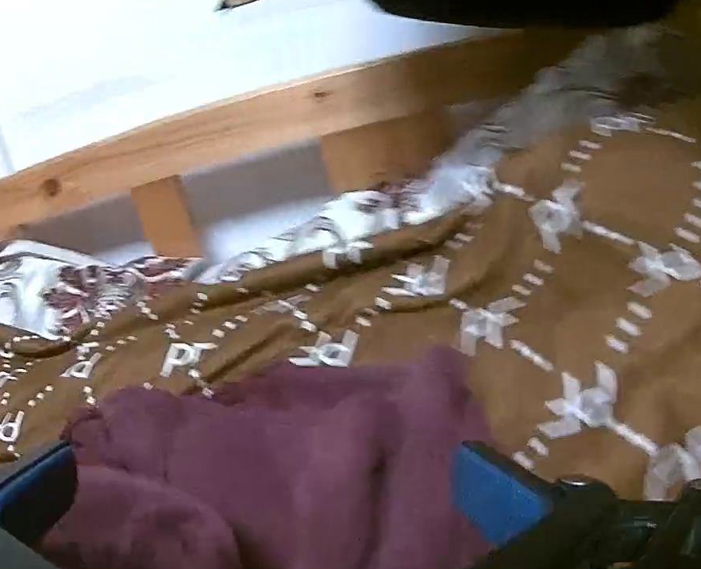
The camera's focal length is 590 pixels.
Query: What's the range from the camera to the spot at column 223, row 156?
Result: 515 millimetres.
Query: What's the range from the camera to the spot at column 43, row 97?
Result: 557 millimetres.
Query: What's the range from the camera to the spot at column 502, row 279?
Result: 313 millimetres.
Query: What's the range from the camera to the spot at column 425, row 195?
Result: 428 millimetres.
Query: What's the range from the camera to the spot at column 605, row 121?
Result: 302 millimetres.
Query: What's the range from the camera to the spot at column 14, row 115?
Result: 565 millimetres.
